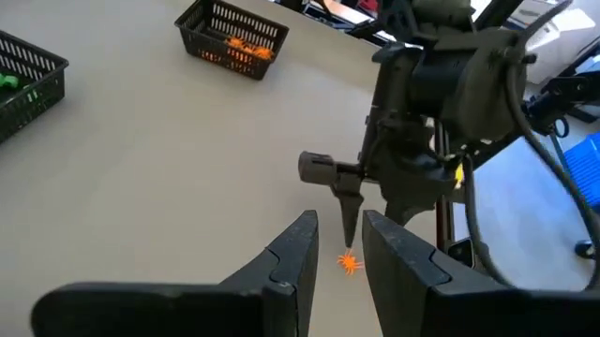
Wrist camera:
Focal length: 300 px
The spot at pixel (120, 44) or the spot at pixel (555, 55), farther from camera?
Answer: That's the spot at pixel (555, 55).
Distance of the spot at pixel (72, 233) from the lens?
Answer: It's about 28.8 centimetres away.
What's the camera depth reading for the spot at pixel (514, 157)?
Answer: Maybe 210.6 centimetres.
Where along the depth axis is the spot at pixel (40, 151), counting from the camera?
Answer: About 32.4 centimetres from the camera.
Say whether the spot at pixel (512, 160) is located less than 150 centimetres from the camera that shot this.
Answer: nope
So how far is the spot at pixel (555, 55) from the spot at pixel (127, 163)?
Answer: They're about 360.4 centimetres apart.
